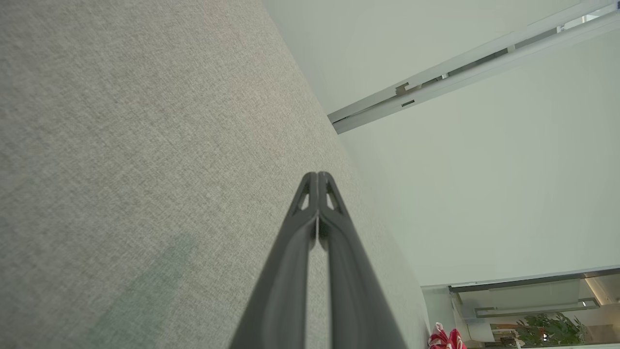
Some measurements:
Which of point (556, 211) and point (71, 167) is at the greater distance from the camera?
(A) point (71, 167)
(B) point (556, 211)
(B)
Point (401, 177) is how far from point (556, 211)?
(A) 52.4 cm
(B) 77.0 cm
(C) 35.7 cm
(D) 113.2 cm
(A)
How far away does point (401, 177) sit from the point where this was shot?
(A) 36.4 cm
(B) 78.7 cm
(B)
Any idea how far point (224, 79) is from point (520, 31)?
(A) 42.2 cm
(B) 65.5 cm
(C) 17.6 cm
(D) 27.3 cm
(B)
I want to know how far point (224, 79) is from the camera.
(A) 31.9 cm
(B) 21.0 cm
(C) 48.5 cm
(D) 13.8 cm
(B)
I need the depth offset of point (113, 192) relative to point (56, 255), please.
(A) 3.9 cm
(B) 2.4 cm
(B)
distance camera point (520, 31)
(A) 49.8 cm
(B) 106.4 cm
(A)
